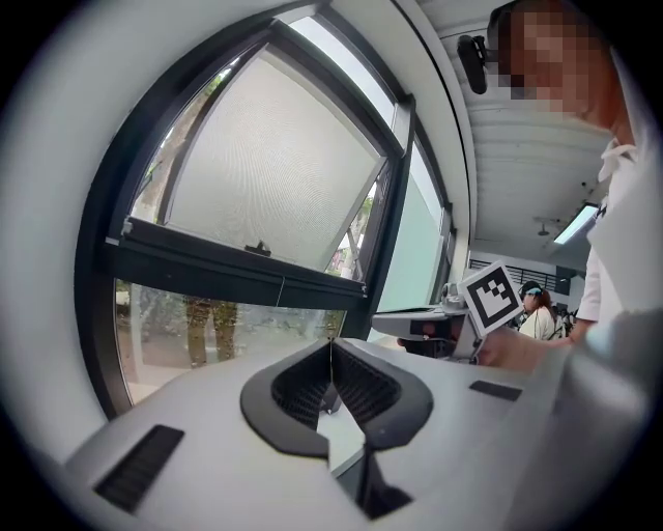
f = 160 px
The spot at <375, 173> lies at roughly 78.6 centimeters from the camera.
Measured from the camera, the spot at <440, 150> is 118.1 centimeters away.
Comparing the spot at <192, 226> with the spot at <195, 255>, the object at greater depth is the spot at <192, 226>.
